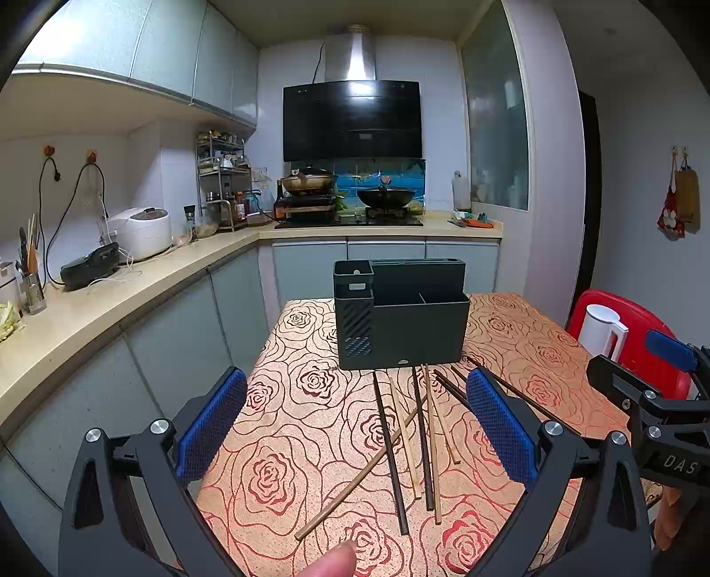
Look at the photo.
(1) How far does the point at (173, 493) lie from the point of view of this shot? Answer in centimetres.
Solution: That's 4.1 centimetres.
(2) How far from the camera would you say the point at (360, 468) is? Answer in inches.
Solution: Somewhere near 10.2 inches.
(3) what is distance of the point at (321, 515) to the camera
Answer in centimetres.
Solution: I'd estimate 20.1 centimetres.
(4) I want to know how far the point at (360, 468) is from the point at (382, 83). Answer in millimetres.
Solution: Just about 1800 millimetres.
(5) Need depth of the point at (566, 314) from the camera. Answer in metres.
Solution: It's 1.008 metres away.
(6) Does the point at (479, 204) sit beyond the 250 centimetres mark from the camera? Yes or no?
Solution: no
